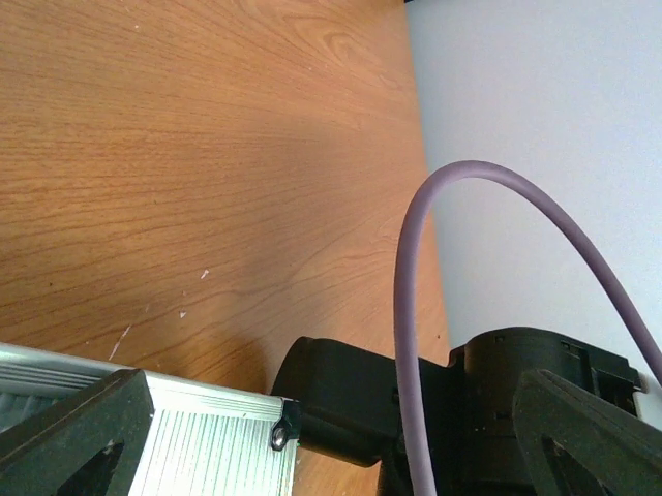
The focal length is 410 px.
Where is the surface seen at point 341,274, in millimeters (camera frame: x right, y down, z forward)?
(12, 19, 321)

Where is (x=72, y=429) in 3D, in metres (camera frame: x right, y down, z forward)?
(-0.043, 0.030, 0.068)

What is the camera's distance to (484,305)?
2.328 feet

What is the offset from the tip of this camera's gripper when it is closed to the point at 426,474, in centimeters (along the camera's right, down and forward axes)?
(2.8, 3.2, 2.2)

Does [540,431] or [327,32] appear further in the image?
[327,32]

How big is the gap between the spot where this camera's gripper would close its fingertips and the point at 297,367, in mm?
96

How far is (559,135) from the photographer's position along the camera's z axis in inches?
24.12

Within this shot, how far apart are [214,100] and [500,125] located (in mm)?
564

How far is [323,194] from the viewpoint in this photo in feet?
0.98

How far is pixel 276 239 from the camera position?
24.4cm

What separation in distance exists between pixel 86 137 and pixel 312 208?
0.532ft

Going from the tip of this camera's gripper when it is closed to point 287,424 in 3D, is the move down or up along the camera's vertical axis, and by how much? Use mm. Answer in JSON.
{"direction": "down", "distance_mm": 32}

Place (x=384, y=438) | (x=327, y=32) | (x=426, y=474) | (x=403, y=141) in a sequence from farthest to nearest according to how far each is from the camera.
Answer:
(x=403, y=141)
(x=327, y=32)
(x=384, y=438)
(x=426, y=474)

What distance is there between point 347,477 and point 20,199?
28.8 centimetres

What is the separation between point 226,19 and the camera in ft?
0.70

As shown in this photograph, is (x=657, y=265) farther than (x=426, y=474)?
Yes

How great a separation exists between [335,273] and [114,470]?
238 mm

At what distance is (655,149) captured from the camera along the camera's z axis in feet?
1.88

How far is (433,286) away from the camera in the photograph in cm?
62.8

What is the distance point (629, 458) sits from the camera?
0.198 feet

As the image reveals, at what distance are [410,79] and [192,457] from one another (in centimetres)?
54.3

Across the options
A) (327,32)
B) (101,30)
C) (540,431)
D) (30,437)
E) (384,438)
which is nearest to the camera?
(30,437)

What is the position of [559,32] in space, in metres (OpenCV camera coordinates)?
(0.338, -0.318, 0.583)

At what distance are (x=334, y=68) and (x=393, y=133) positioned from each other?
154mm

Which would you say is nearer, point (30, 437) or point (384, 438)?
point (30, 437)

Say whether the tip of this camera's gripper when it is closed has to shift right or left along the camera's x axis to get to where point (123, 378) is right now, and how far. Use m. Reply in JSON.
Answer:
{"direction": "left", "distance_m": 0.044}

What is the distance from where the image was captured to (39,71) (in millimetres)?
130
